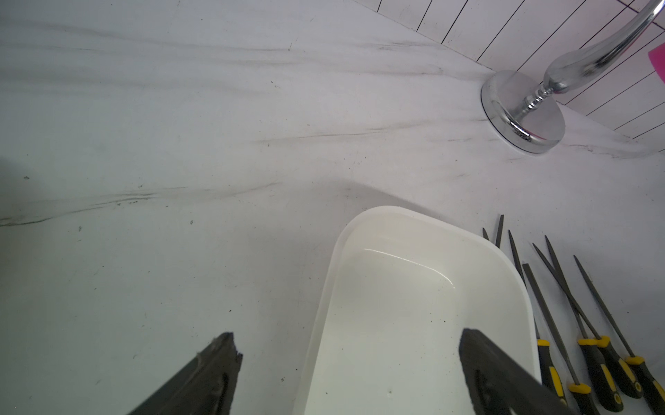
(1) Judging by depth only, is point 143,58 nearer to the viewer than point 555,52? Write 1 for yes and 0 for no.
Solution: 1
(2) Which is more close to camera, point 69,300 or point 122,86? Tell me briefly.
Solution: Point 69,300 is the nearer one.
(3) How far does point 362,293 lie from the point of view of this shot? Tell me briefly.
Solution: It's about 22cm away.
